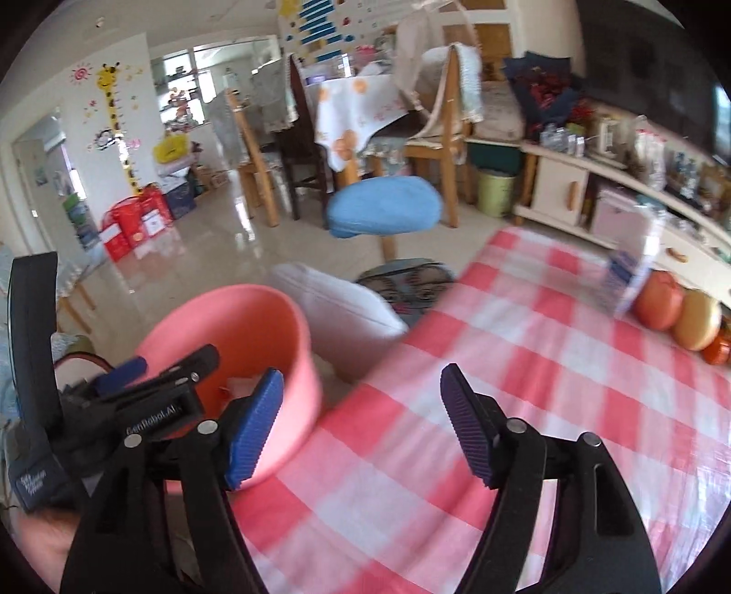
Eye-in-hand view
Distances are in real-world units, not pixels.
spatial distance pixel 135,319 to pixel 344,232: 1.37 m.
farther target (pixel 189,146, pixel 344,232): Pixel 189,146.
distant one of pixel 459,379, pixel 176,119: Pixel 176,119.
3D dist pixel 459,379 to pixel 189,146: 3.24 m.
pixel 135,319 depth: 1.18 m.
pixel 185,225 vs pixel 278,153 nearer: Pixel 278,153.
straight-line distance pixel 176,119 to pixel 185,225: 1.95 m.
